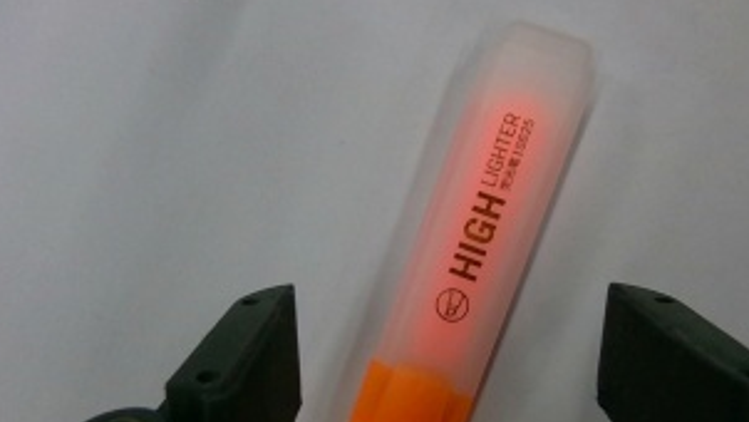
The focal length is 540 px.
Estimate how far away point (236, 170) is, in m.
0.14
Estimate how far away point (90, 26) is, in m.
0.14
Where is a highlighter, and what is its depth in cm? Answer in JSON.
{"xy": [517, 122], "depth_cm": 11.6}
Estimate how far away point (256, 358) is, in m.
0.07
